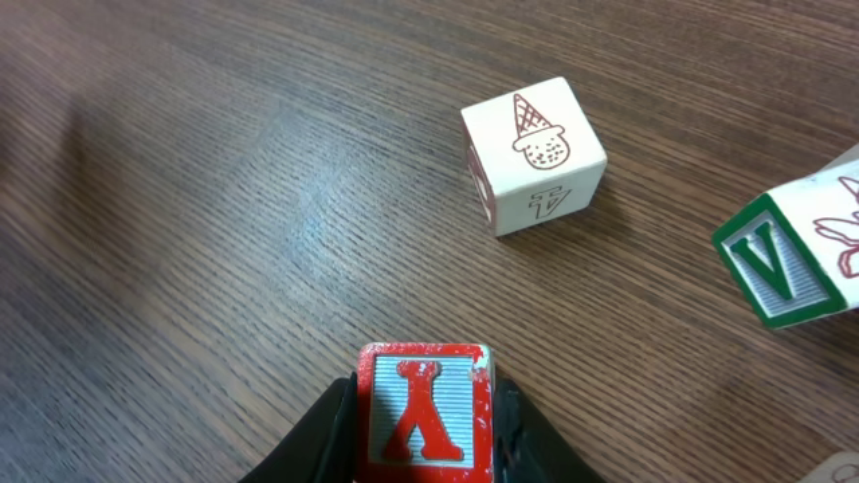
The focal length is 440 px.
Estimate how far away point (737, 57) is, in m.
0.147
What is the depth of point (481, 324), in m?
0.129
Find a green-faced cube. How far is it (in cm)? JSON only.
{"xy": [785, 243], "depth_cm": 9.9}
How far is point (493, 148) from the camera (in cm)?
11.4
